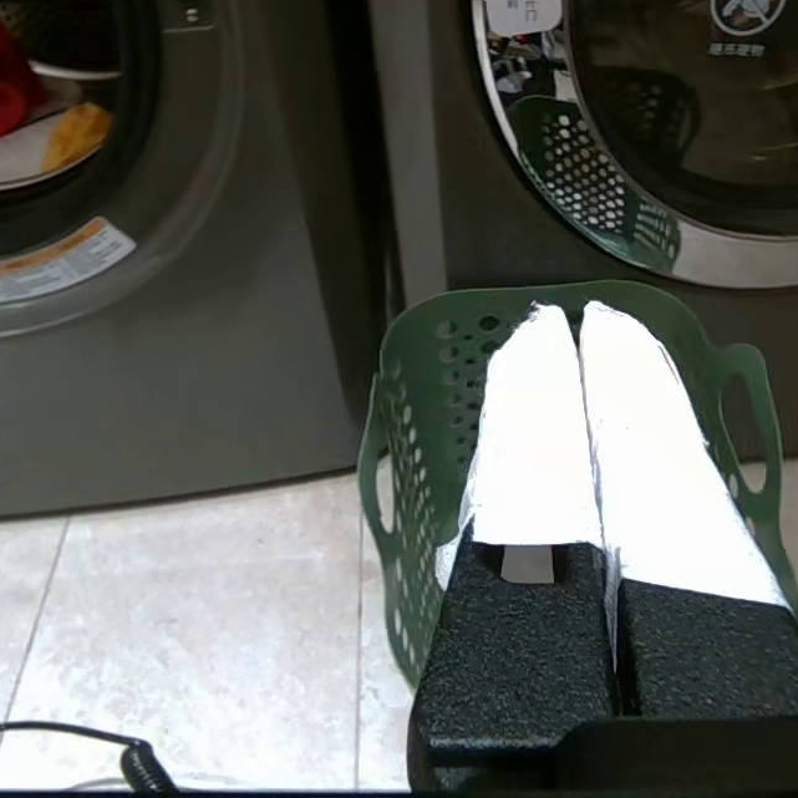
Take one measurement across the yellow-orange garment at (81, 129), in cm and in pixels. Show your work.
Actual span ≈ 7.3 cm
Edges: (61, 167), (96, 104)
Span in pixels = √((96 - 61)² + (167 - 104)²) = 72 px
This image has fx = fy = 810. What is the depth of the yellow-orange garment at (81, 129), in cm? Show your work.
Depth = focal length × actual span / span in pixels = 810 × 7.3 / 72 = 82.1 cm
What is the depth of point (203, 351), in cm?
76.8
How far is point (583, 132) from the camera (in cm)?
61.4
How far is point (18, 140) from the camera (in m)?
0.781
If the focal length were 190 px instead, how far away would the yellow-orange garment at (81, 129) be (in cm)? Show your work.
Depth = focal length × actual span / span in pixels = 190 × 7.3 / 72 = 19.3 cm
